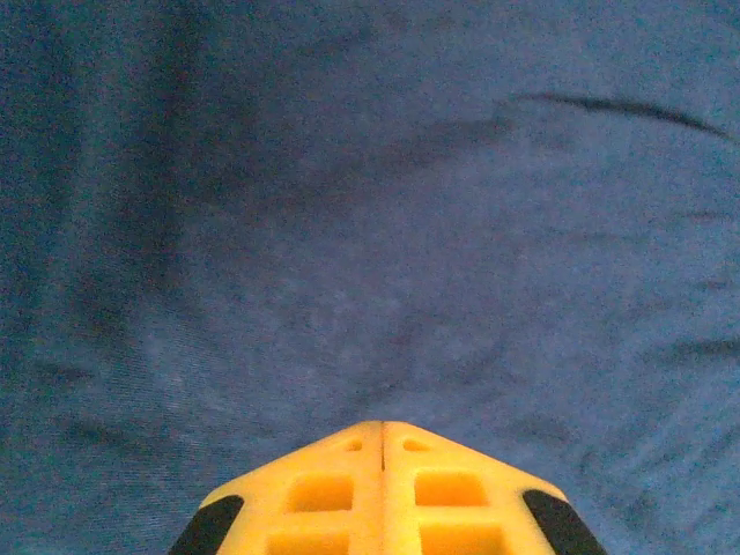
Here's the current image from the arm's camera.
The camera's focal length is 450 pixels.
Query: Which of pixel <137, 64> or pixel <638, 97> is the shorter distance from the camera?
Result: Pixel <137, 64>.
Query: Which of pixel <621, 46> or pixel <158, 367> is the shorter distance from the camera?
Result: Pixel <158, 367>.
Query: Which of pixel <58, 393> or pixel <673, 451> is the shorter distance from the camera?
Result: Pixel <58, 393>.
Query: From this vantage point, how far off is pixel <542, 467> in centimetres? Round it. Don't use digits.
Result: Nineteen centimetres.
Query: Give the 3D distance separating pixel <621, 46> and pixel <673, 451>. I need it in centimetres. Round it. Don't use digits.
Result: Nineteen centimetres.
